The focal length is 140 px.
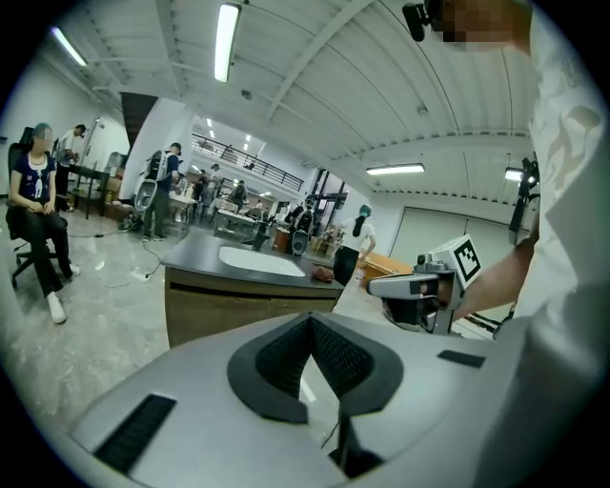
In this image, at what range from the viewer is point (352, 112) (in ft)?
5.538

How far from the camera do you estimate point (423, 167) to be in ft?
5.773

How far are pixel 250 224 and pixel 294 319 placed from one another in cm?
294.6

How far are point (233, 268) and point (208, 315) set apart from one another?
20.6 centimetres

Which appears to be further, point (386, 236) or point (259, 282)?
point (386, 236)

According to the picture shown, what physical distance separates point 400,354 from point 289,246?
9.076 feet

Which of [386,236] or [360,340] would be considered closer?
[360,340]

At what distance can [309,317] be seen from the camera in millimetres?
100

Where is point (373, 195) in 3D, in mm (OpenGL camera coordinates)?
(2154, 1461, -4375)

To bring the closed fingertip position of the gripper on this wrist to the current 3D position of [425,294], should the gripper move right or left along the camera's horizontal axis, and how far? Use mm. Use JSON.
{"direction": "right", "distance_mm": 166}

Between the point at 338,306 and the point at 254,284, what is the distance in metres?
1.982

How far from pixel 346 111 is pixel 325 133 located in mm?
653

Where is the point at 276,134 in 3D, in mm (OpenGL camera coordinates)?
(-656, 2266, -2647)

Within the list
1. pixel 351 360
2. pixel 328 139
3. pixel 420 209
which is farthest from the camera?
pixel 420 209

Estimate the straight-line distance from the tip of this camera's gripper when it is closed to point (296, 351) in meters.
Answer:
0.038

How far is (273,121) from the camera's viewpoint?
2408 mm

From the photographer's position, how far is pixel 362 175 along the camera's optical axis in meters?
3.539

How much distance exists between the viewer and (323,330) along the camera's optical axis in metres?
0.087

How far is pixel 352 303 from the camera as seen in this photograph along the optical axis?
237.8 centimetres

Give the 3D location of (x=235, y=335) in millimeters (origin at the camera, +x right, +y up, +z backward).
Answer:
(-41, -54, -68)

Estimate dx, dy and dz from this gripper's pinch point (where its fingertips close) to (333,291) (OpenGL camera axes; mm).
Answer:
(126, -214, -614)

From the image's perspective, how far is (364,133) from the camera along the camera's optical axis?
2.058 meters

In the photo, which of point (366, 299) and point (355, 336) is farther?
point (366, 299)

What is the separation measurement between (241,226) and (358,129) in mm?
2912

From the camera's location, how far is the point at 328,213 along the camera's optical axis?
6141mm

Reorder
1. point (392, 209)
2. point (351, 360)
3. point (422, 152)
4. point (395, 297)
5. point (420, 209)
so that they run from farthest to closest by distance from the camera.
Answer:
point (392, 209), point (420, 209), point (422, 152), point (395, 297), point (351, 360)

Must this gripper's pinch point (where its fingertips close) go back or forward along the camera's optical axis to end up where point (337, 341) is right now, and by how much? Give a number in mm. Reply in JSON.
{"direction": "back", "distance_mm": 37}
